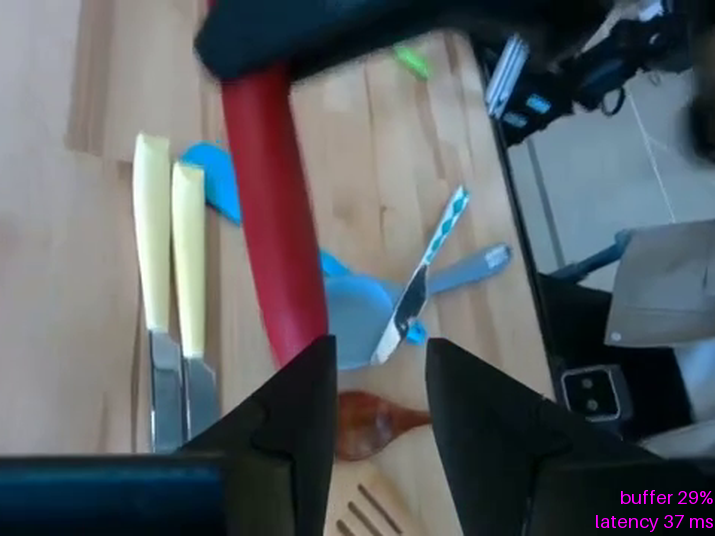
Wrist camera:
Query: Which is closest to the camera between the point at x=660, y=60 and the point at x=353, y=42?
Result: The point at x=353, y=42
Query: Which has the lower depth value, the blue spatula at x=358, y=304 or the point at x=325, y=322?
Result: The point at x=325, y=322
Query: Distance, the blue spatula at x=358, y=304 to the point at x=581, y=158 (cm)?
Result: Around 251.5 centimeters
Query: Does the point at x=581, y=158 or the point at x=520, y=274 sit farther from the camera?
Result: The point at x=581, y=158
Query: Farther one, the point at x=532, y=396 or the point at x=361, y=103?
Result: The point at x=361, y=103
